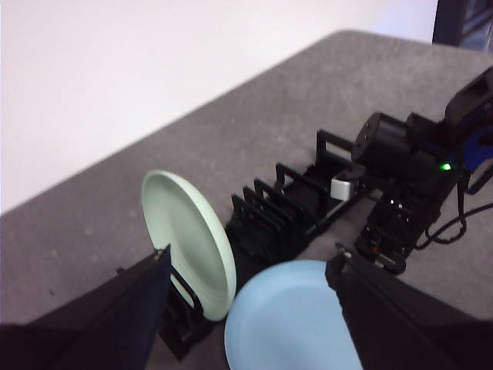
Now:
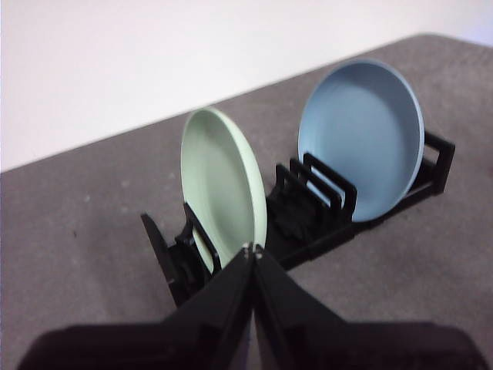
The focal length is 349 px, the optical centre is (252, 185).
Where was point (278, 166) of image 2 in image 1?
[234, 197]
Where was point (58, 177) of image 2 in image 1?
[18, 236]
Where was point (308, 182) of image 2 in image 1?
[262, 206]
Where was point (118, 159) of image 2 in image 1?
[75, 206]
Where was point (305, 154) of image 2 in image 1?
[255, 181]
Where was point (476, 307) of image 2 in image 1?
hidden
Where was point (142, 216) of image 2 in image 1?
[118, 270]
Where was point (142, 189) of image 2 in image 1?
[107, 233]
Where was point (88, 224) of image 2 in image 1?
[62, 280]
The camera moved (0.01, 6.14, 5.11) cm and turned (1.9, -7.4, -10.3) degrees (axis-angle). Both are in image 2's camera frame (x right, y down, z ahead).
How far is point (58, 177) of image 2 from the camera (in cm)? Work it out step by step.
Same point in image 1: (18, 236)
Lens distortion: small
With the camera's turn undone = (18, 236) rotated by (-1.9, 7.4, 10.3) degrees = (72, 208)
Disparity in y = 208 - 177 = 31 px
Pixels from centre = 208 - 185 = 23 px
Depth = (focal length * move down - pixels from centre * move ahead) / disparity = (349 * 6.14 - 23 * 5.11) / 31 = (2142.86 - 117.53) / 31 = 2025.33 / 31 = 65.3 cm
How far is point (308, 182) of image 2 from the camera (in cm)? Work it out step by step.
Same point in image 1: (262, 206)
Lens distortion: small
With the camera's turn undone = (262, 206) rotated by (-1.9, 7.4, 10.3) degrees = (302, 223)
Disparity in y = 223 - 182 = 41 px
Pixels from centre = 223 - 185 = 38 px
Depth = (focal length * move down - pixels from centre * move ahead) / disparity = (349 * 6.14 - 38 * 5.11) / 41 = (2142.86 - 194.18) / 41 = 1948.68 / 41 = 47.5 cm
